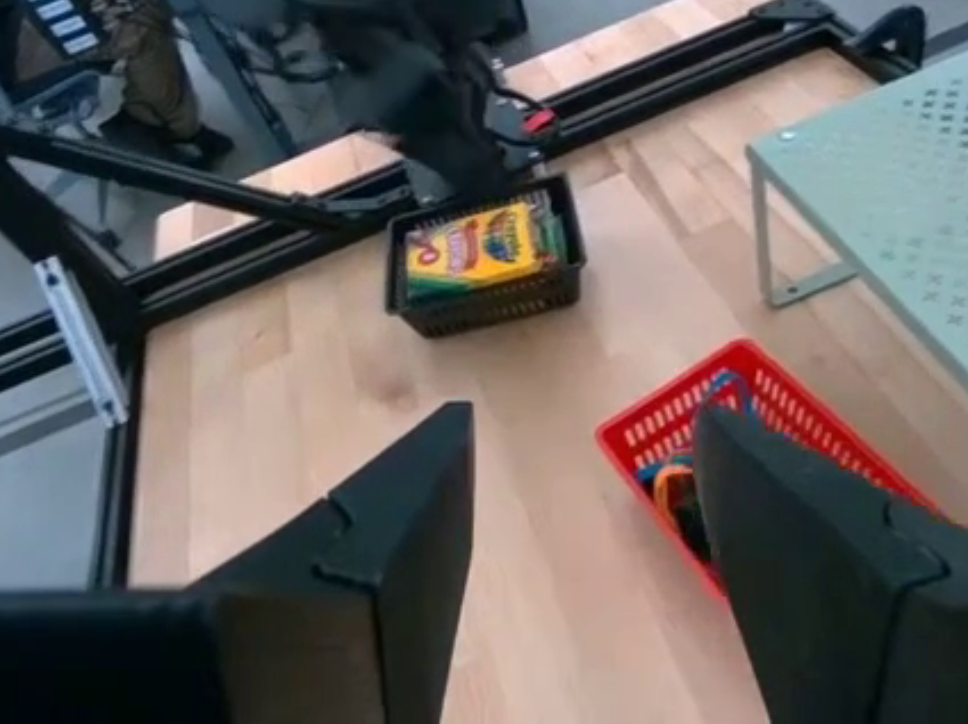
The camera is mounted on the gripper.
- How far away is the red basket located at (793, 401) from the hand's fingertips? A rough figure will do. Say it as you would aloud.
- fourteen inches
